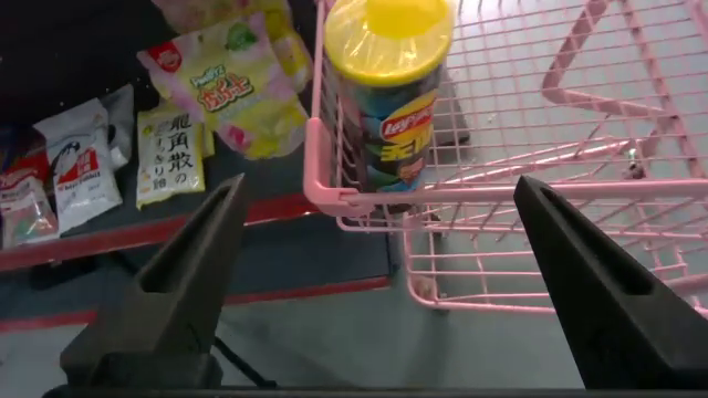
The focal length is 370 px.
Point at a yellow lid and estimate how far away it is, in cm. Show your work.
Location: (387, 34)
Edges: (324, 43), (450, 43)
Span in the image = 450 − 324 = 126 px
Actual span ≈ 6.6 cm
Depth = focal length × actual span ÷ span in the image = 370 × 6.6 ÷ 126 = 19.4 cm
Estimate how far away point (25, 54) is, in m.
0.634
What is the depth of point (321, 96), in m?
0.320
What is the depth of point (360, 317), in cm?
94.6
